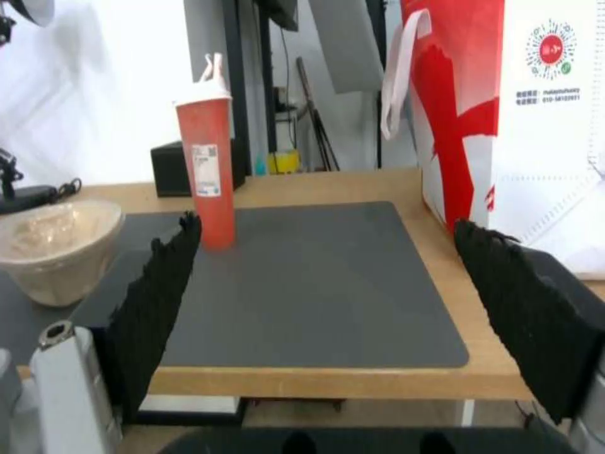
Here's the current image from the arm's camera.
| width across the tall red cup @ (x=207, y=167) | 6.7 centimeters |
| farthest of the red-and-white takeout bag @ (x=503, y=106) and the tall red cup @ (x=207, y=167) | the tall red cup |
| the tall red cup @ (x=207, y=167) distance from the red-and-white takeout bag @ (x=503, y=106) | 38.8 centimeters |
